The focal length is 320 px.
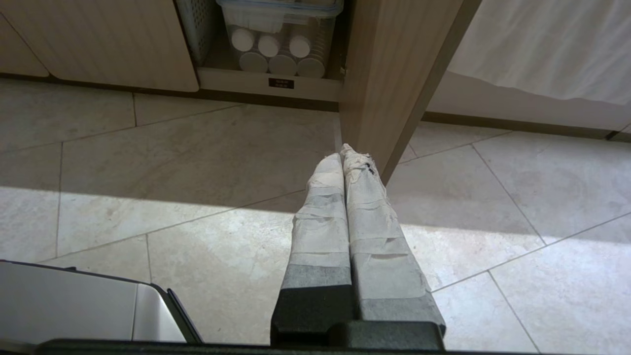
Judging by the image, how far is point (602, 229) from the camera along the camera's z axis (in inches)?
32.69

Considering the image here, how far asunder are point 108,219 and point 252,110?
1.520ft

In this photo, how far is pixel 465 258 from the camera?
75.0 cm

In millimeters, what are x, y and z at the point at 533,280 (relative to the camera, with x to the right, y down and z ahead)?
(506, 238, 739)

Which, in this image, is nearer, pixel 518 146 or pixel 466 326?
pixel 466 326

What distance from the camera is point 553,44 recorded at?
0.704 meters

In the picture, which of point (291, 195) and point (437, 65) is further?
point (291, 195)

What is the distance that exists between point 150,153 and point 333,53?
561mm

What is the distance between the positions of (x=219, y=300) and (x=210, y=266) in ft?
0.250

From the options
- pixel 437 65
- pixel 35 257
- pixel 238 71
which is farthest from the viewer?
pixel 238 71

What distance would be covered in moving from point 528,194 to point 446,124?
0.297 metres

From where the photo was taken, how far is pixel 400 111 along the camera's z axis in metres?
0.394

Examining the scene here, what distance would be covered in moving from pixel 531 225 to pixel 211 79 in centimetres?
93.7

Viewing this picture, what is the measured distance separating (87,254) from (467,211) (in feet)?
2.946

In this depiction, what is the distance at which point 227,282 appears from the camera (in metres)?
0.671

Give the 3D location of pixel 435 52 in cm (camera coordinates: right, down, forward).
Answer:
(11.1, -11.9, 29.8)

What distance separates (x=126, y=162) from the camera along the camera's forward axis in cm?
81.1

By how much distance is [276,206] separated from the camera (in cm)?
77.4

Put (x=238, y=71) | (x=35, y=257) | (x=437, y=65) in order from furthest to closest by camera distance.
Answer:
(x=238, y=71), (x=35, y=257), (x=437, y=65)

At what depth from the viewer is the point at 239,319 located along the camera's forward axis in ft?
2.087

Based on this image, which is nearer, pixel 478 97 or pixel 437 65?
pixel 437 65

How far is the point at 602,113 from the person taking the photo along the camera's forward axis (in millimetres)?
898

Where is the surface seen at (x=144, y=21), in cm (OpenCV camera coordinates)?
(-39.0, -35.5, 71.1)
